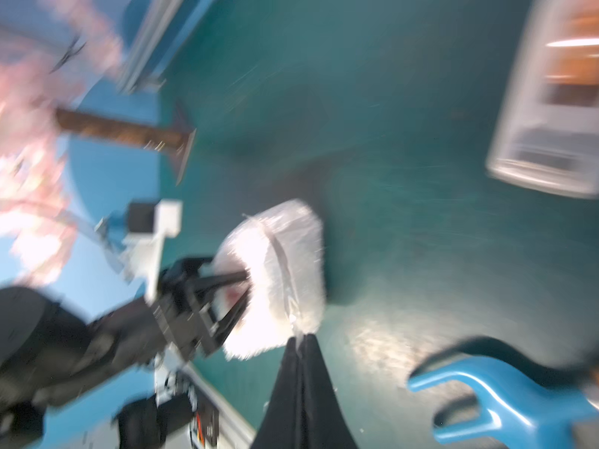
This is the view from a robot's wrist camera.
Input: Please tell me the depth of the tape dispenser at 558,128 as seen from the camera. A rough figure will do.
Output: 14 centimetres
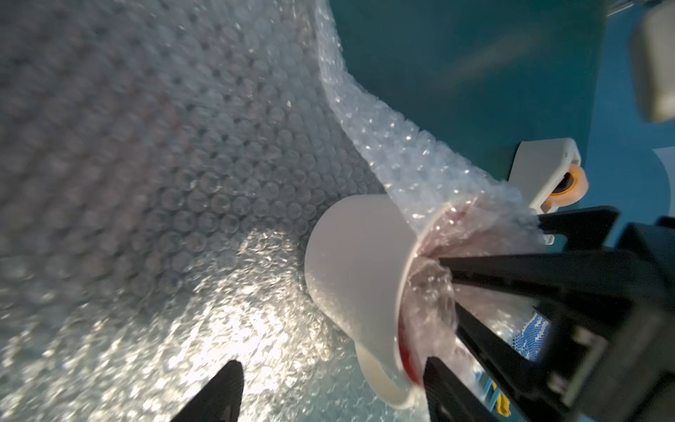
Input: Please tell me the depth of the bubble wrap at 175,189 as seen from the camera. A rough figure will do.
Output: 11 centimetres
